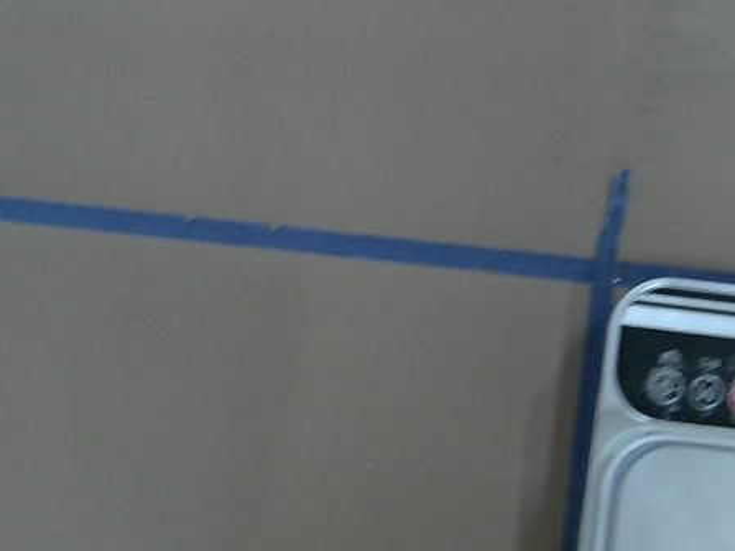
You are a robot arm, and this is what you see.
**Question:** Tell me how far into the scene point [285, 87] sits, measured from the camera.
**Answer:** It's about 316 millimeters away.

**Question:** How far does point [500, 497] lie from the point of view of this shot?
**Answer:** It's roughly 292 millimeters from the lens.

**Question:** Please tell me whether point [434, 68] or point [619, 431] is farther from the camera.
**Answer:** point [434, 68]

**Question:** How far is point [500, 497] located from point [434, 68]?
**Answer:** About 173 millimeters apart.

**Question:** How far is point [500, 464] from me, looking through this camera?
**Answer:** It's about 294 millimeters away.

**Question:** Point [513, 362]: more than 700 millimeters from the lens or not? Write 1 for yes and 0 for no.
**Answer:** 0

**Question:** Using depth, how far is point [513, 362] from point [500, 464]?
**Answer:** Close to 40 millimeters.

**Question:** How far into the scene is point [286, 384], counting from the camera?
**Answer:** About 304 millimeters.

